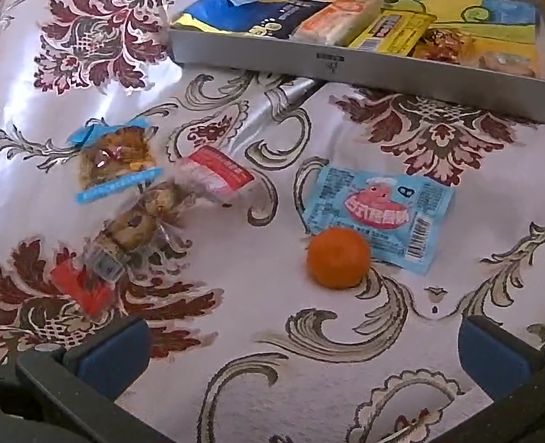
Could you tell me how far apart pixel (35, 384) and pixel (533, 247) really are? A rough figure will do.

28 centimeters

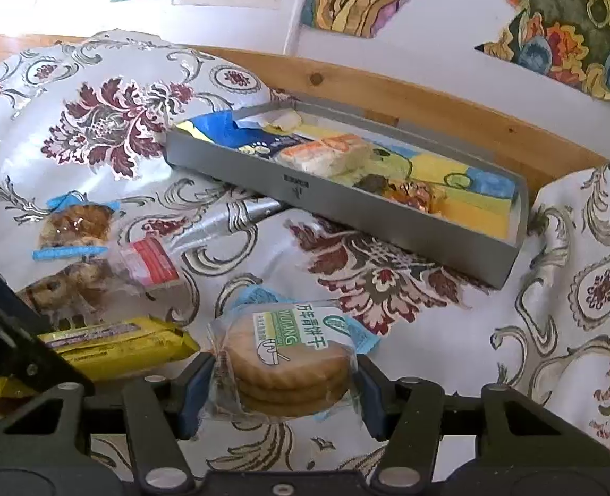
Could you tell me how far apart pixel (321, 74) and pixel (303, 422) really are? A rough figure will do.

49 centimeters

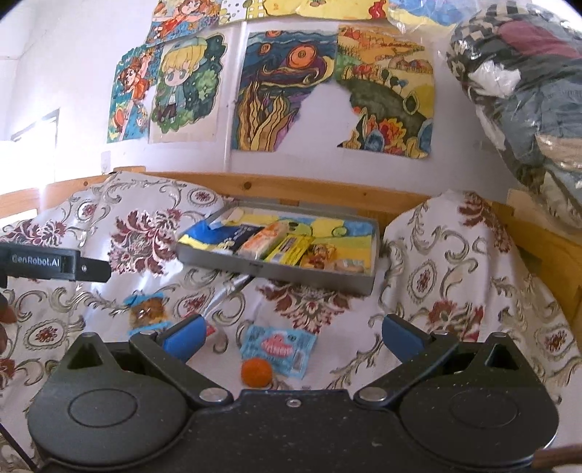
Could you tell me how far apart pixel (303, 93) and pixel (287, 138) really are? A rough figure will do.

13 centimeters

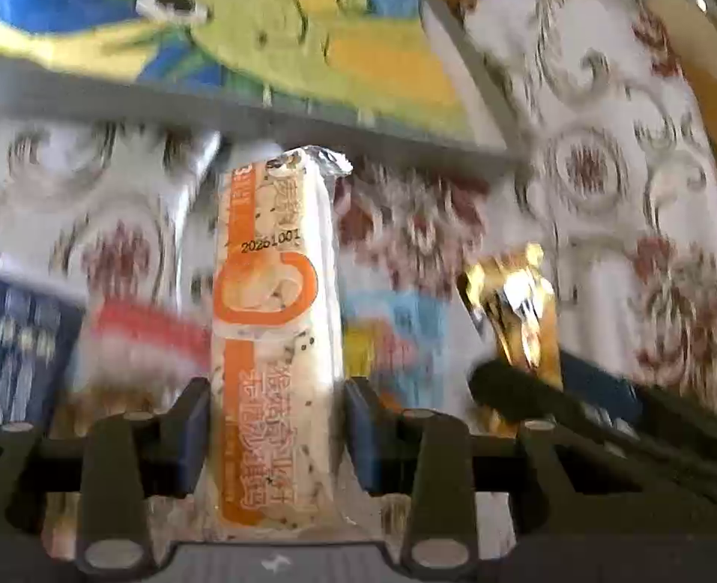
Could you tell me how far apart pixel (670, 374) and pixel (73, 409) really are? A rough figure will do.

35 centimeters

